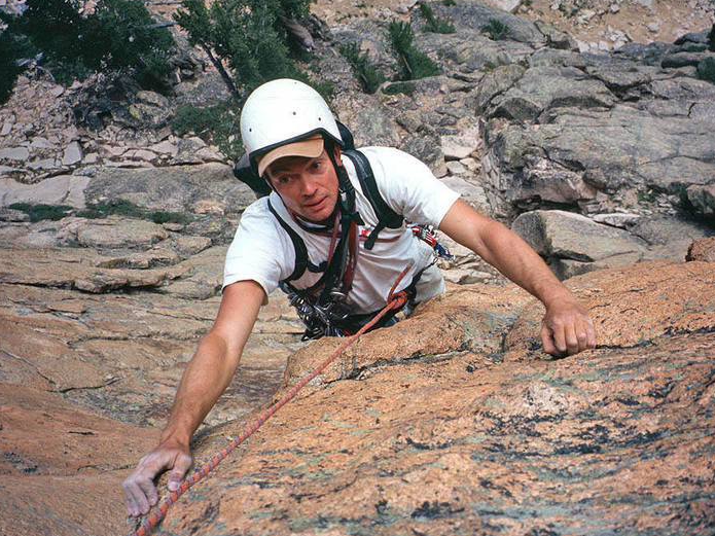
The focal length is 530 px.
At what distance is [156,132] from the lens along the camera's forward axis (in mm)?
16029

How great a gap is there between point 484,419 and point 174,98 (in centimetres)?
1797

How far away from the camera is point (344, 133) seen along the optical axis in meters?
2.99

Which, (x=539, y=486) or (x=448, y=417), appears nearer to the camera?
(x=539, y=486)

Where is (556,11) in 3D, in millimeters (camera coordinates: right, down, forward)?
(10139, -13070, 26872)

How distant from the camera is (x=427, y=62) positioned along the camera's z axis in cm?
1703

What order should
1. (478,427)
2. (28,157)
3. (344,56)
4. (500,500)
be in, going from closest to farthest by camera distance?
(500,500)
(478,427)
(28,157)
(344,56)

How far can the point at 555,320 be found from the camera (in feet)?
7.04

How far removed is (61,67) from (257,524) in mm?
20160

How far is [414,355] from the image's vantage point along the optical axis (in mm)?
2561

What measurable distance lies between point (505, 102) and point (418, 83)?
13.6 ft

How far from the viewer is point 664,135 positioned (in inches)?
379

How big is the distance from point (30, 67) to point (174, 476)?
20951mm

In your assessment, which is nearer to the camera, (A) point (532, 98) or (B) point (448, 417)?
(B) point (448, 417)

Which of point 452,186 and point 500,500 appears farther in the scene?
point 452,186

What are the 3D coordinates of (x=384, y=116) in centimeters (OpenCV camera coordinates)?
(72, -400, 1409)

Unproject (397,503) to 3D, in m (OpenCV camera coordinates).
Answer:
(0.10, 0.60, 1.36)

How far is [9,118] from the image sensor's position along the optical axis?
55.3ft

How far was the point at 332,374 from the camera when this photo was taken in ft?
8.28

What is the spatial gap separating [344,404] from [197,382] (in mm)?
592

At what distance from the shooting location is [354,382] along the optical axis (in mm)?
2379

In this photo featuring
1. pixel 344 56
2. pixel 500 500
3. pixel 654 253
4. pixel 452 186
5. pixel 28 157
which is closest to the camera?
pixel 500 500

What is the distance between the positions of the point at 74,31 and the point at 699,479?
1962 centimetres
